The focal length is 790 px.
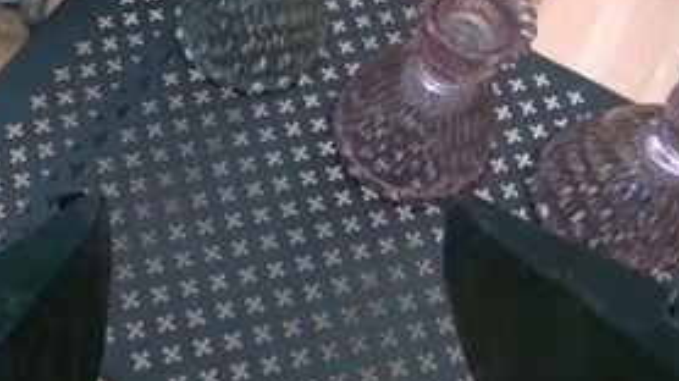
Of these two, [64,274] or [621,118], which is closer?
[64,274]

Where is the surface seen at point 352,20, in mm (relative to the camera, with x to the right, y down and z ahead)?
(5, -76, 356)

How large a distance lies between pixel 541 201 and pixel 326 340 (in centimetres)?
10.5

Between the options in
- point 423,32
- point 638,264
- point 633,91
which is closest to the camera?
point 423,32

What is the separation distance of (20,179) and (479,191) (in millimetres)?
185

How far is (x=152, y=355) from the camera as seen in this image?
0.29 m

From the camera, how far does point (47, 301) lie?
0.07m

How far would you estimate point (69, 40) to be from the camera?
327 mm

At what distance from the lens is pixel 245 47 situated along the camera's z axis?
1.062ft

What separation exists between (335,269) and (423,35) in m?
0.10

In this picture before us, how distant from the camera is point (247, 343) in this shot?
294 mm

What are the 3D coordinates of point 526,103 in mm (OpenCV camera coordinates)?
(78, -38, 354)

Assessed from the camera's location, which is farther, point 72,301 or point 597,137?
point 597,137

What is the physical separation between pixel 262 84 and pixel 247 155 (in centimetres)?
3.3

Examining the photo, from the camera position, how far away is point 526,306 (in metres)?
0.09

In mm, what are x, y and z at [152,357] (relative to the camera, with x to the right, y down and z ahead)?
(-68, 60, 286)

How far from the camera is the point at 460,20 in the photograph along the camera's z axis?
0.897 feet

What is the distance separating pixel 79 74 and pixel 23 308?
0.27 meters

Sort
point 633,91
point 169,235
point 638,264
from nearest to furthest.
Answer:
1. point 169,235
2. point 638,264
3. point 633,91

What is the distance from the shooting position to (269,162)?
323 mm

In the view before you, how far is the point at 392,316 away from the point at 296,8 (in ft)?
0.40

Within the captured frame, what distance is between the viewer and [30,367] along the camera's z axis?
7.0 centimetres

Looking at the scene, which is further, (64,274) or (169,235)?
(169,235)
